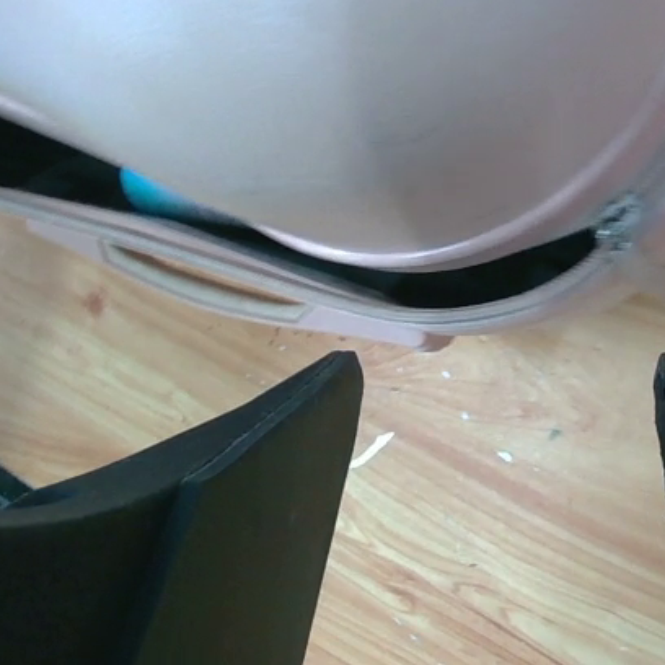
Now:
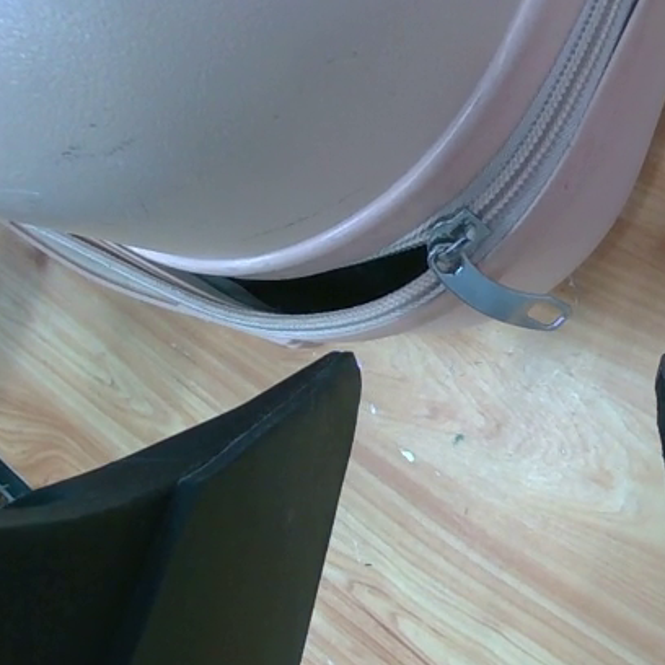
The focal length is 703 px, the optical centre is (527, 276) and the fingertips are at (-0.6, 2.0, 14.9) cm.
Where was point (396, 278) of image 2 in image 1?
[559, 264]
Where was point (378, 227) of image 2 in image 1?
[565, 210]
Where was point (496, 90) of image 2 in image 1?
out of view
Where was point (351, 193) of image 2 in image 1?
[555, 185]
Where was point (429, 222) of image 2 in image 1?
[599, 207]
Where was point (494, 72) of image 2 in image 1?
out of view
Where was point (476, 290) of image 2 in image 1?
[635, 267]
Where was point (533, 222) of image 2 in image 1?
out of view
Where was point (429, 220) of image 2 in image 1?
[599, 206]
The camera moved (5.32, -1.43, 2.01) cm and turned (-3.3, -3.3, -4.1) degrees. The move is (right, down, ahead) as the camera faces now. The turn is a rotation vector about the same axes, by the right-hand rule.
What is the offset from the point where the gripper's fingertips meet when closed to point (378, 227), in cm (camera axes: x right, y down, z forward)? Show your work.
In image 1: (565, 210)
Lens distortion: small
Corrected for the turn = (565, 210) rotated by (3.3, 3.3, 4.1) degrees = (612, 173)
Disparity in x = 612 - 378 = 234 px
Pixels from centre = 612 - 527 = 85 px
Depth = (focal length * move right - pixels from centre * move ahead) / disparity = (703 * 5.32 - 85 * 2.01) / 234 = (3739.96 - 170.85) / 234 = 3569.11 / 234 = 15.3 cm
Right of the camera = (x - centre x) * depth / focal length = (378 - 527) * 15.3 / 703 = -3.2 cm
Down from the camera = (y - centre y) * depth / focal length = (227 - 276) * 15.3 / 703 = -1.1 cm
Offset = (right, down, depth) - fingertips = (-3.2, -1.1, 15.3) - (-0.6, 2.0, 14.9) = (-2.6, -3.1, 0.4) cm
Would the fingertips close on that exact spot? no
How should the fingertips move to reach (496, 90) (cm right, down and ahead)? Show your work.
In image 1: out of view, so can't triangulate
Depth by eye ~ 14.7 cm
Right of the camera = (x - centre x) * depth / focal length = (496 - 527) * 14.7 / 703 = -0.6 cm
Down from the camera = (y - centre y) * depth / focal length = (90 - 276) * 14.7 / 703 = -3.9 cm
Offset = (right, down, depth) - fingertips = (-0.6, -3.9, 14.7) - (-0.6, 2.0, 14.9) = (0.0, -5.9, -0.2) cm
Would the fingertips close on that exact spot? no
